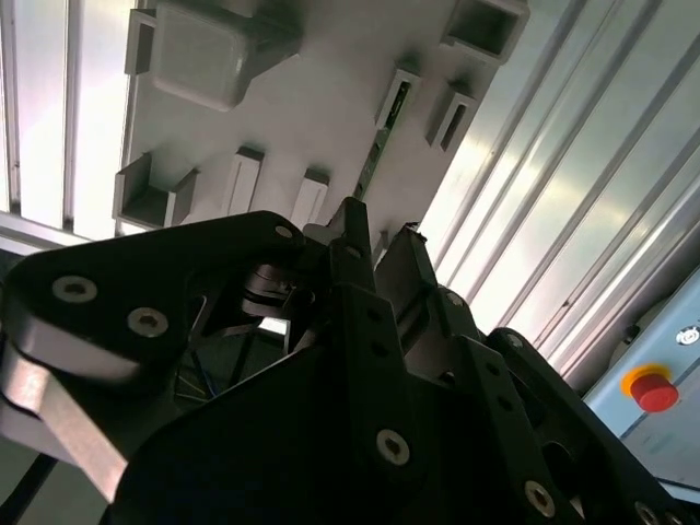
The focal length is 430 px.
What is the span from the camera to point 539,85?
0.270 meters

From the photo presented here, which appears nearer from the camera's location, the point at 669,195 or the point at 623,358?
the point at 669,195

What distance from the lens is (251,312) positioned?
107 millimetres

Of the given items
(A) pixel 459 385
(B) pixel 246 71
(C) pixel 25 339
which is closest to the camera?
(C) pixel 25 339

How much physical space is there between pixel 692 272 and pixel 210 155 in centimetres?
34.6

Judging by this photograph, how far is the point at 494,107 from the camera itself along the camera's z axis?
27.8cm

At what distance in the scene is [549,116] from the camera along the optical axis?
0.917ft

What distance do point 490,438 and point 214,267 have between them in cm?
6.2

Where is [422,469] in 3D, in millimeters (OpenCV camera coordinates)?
(11, 30, 61)

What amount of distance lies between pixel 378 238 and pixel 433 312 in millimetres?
208

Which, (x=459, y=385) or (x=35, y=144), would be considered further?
(x=35, y=144)

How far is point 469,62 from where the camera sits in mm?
258

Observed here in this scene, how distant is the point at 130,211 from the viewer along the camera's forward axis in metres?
0.282

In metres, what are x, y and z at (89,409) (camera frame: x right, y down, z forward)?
(-0.038, 0.022, 0.063)

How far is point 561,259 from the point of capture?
1.094ft

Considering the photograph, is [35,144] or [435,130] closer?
[435,130]

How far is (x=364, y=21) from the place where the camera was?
24.9 cm

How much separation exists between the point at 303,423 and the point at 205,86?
0.379 feet

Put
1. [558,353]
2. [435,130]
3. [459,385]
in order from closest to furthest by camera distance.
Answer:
[459,385] → [435,130] → [558,353]

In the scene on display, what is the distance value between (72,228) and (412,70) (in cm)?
28.1

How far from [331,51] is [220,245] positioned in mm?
204

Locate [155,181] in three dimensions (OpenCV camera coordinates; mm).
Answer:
(-136, -56, 305)

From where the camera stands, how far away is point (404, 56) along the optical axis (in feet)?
0.846
